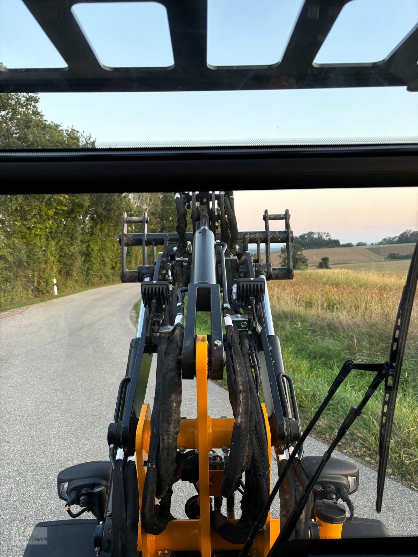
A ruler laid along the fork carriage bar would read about 3.7 feet.
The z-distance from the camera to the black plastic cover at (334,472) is 8.5 feet.
